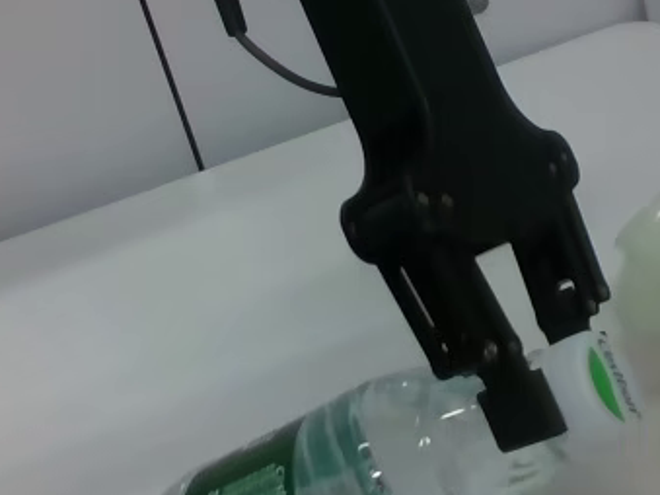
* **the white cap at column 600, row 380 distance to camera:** 0.33 meters
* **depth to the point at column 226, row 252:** 0.72 meters
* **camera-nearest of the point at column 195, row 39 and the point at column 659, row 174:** the point at column 659, row 174
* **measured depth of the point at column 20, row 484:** 0.55 meters
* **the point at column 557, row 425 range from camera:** 0.32 meters
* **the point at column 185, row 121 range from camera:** 0.89 meters
